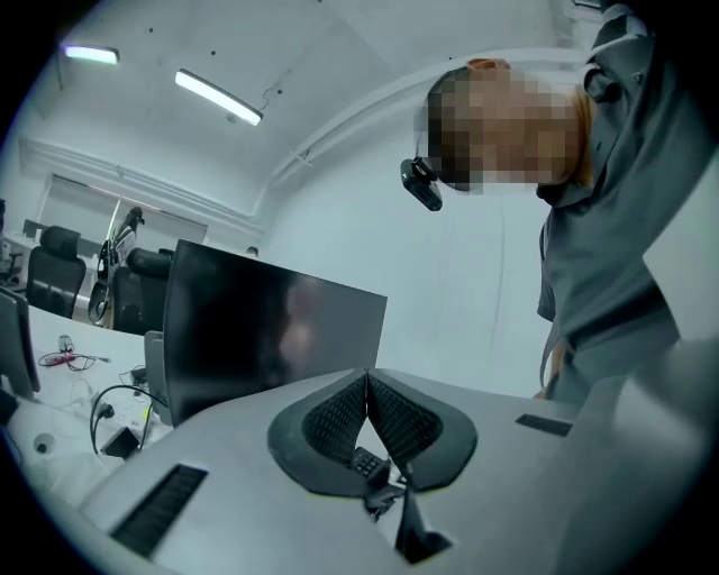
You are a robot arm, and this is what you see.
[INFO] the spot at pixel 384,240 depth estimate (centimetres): 115
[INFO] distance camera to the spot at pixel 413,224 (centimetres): 103
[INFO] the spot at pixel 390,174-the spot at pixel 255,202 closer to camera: spot at pixel 390,174
